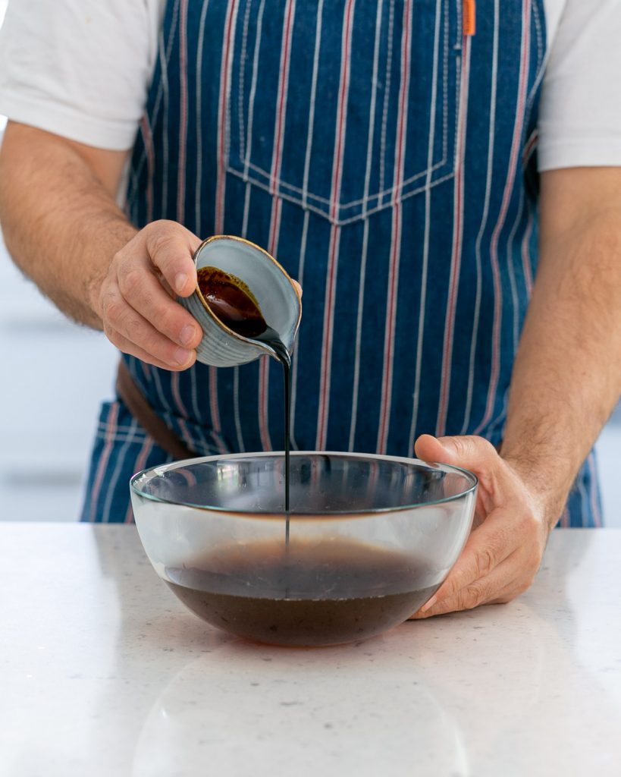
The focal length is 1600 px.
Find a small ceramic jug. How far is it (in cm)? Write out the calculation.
Pixel: (262, 290)
Edges: (242, 237), (243, 362)
Span in pixels = √((243 − 242)² + (362 − 237)²) = 125 px
Physical span ≈ 8.5 cm
Distance from the camera = focal length × physical span / span in pixels = 1600 × 8.5 / 125 = 108.8 cm
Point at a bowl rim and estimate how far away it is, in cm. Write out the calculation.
Pixel: (297, 454)
Edges: (130, 482), (478, 482)
Span in pixels = 478 − 130 = 348 px
Physical span ≈ 23.0 cm
Distance from the camera = focal length × physical span / span in pixels = 1600 × 23.0 / 348 = 105.7 cm
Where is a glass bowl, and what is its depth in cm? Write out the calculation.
Pixel: (305, 554)
Edges: (142, 540), (463, 540)
Span in pixels = 463 − 142 = 321 px
Physical span ≈ 19.7 cm
Distance from the camera = focal length × physical span / span in pixels = 1600 × 19.7 / 321 = 98.2 cm
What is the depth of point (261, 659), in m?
0.998
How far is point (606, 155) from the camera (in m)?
1.415
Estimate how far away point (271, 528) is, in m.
0.950
